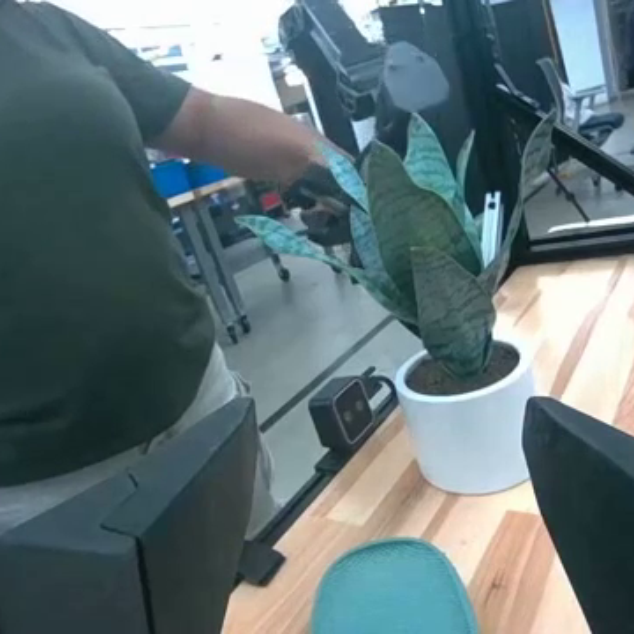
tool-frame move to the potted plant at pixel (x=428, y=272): right 4.0 cm, down 3.2 cm and forward 21.5 cm
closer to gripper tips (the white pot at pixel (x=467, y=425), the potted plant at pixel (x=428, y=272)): the potted plant
